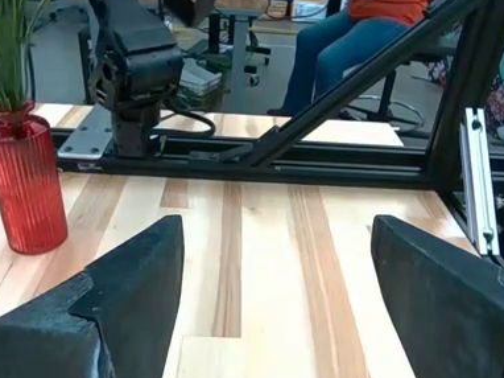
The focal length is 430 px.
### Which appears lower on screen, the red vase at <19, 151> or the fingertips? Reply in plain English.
The fingertips are lower in the picture.

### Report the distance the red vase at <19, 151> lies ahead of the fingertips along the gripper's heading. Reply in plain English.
Depth-wise, along the approach, the red vase at <19, 151> lies in front of the fingers by 21.5 cm.

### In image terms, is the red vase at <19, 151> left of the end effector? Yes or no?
Yes.

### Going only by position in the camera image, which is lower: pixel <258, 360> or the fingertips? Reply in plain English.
In the camera image, pixel <258, 360> appears lower than the fingertips.

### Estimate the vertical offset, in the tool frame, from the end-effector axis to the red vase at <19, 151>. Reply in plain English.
The up/down offset of the red vase at <19, 151> from the tool axis, in gripper coordinates, is 4.8 cm down.

